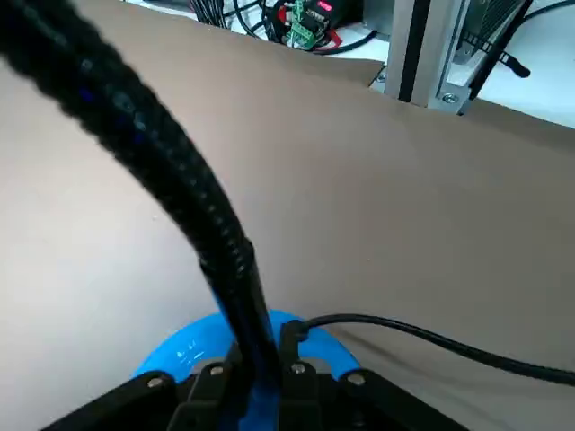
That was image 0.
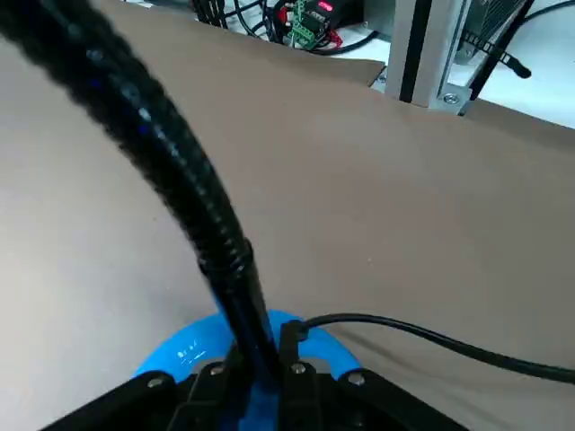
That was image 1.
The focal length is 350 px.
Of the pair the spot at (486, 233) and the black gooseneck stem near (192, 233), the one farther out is the spot at (486, 233).
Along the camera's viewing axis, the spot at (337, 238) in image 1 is 0.221m out.
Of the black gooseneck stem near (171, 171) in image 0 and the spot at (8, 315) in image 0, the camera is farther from the spot at (8, 315) in image 0.
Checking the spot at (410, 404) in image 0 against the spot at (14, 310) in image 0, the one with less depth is the spot at (410, 404) in image 0.
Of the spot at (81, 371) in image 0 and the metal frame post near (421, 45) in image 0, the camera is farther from the metal frame post near (421, 45) in image 0.
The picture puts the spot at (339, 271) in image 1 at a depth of 0.208m.
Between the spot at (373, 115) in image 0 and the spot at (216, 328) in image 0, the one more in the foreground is the spot at (216, 328) in image 0.
